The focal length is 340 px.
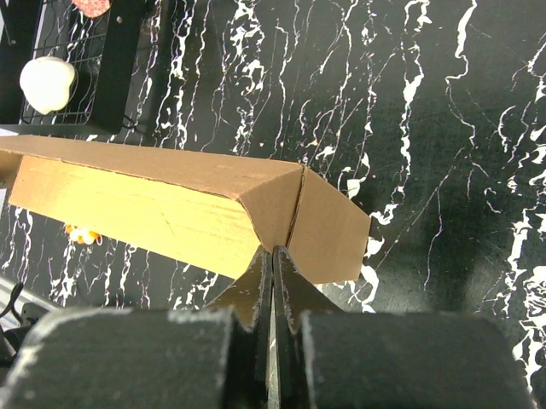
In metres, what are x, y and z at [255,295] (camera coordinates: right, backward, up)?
(-0.006, -0.089, -0.023)

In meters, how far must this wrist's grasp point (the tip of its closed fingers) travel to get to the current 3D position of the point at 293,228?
0.019

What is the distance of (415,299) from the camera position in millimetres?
300

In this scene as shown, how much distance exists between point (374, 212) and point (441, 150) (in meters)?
0.083

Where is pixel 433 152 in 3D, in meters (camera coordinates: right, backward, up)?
(0.145, -0.306, 0.052)

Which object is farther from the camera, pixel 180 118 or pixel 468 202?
pixel 180 118

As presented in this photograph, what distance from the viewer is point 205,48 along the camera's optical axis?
0.450 m

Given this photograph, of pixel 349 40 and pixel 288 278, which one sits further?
pixel 349 40

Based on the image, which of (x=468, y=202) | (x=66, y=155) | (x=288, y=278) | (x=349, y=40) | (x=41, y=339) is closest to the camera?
(x=41, y=339)

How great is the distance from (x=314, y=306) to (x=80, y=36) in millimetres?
706

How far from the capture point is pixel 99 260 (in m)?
0.501

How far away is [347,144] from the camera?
13.56 inches

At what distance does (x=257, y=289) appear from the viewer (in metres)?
0.093

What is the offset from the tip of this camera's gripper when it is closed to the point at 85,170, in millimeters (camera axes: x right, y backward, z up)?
(-134, -87, 46)

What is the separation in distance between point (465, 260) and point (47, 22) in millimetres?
792

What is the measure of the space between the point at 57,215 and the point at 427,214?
0.305 meters

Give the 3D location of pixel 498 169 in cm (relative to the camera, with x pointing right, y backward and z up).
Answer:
(18.9, -28.1, 3.3)

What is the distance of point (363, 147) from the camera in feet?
1.104

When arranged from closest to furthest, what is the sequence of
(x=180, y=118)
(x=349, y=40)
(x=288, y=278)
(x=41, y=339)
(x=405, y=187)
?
1. (x=41, y=339)
2. (x=288, y=278)
3. (x=405, y=187)
4. (x=349, y=40)
5. (x=180, y=118)

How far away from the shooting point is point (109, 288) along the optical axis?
48.5cm

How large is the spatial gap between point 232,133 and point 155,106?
148 millimetres

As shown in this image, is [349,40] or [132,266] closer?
[349,40]

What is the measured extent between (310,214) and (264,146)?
8.88 inches

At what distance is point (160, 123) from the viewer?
473 mm

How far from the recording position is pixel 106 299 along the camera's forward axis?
1.591ft

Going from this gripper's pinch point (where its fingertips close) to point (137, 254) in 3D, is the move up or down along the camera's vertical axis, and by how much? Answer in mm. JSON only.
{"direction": "down", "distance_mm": 45}

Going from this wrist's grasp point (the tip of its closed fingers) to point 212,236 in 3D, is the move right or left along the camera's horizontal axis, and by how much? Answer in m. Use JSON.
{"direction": "left", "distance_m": 0.033}
